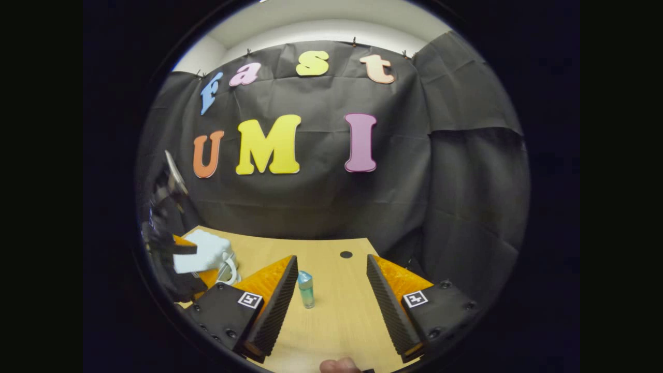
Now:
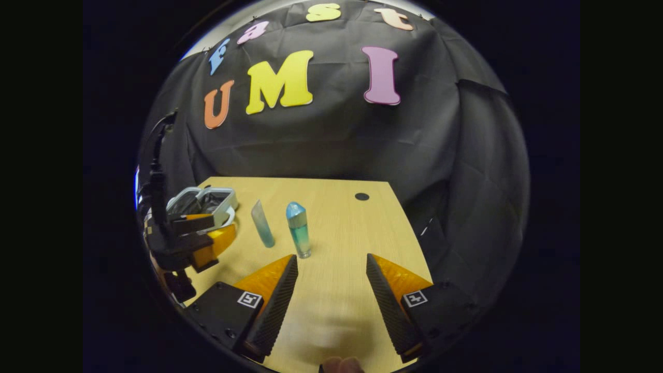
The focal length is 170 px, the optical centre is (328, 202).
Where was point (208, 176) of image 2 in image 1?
[198, 225]
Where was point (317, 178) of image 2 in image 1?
[303, 238]
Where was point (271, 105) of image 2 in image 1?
[261, 170]
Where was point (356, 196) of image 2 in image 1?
[341, 254]
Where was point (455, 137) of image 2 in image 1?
[425, 190]
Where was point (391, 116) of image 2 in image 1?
[368, 180]
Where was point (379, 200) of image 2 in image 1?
[361, 256]
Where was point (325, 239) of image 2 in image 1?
[323, 295]
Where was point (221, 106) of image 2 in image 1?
[210, 157]
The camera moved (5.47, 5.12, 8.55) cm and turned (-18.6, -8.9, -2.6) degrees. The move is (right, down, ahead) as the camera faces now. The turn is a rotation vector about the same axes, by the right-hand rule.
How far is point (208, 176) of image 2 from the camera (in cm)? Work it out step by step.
In image 1: (198, 225)
Lens distortion: too large to triangulate
Estimated depth ≈ 84.5 cm
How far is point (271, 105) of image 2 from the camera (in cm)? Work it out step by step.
In image 1: (261, 170)
Lens distortion: too large to triangulate
Estimated depth ≈ 58.2 cm
